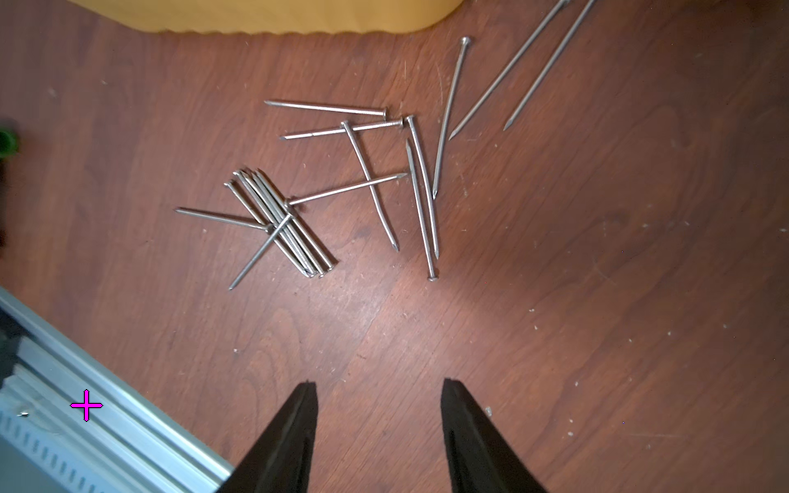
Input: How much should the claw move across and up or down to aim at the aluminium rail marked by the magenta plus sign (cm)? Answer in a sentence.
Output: Lining the jaws up with the aluminium rail marked by the magenta plus sign requires a translation of 25.0 cm to the left and 13.3 cm down.
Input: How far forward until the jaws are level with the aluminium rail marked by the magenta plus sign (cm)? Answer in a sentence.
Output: The aluminium rail marked by the magenta plus sign lies ahead of the gripper tips, along the gripper axis, by 8.6 cm.
